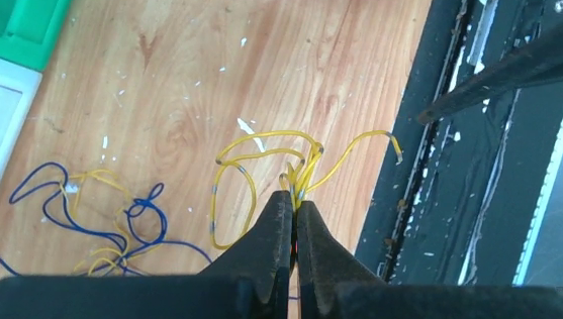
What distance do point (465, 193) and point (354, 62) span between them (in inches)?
5.97

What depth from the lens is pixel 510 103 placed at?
1.229 feet

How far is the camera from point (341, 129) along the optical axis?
0.351 m

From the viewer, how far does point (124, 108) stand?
0.320 m

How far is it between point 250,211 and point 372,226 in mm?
105

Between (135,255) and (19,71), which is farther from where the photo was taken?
(135,255)

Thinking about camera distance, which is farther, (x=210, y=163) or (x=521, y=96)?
(x=521, y=96)

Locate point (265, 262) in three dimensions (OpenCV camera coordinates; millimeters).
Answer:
(-3, 21, 88)

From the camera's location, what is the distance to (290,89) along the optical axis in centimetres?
34.1

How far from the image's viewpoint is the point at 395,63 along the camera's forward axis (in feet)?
1.162

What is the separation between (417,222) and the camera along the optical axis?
373 millimetres

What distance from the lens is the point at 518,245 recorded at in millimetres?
389

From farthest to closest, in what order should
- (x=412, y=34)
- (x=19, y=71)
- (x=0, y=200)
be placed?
(x=412, y=34) → (x=0, y=200) → (x=19, y=71)

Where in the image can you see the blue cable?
[63, 208]

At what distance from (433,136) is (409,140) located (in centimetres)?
2.2

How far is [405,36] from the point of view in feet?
1.160

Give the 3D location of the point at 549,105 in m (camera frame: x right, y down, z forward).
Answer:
(0.241, -0.049, 0.381)

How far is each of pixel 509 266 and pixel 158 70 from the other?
34.6cm
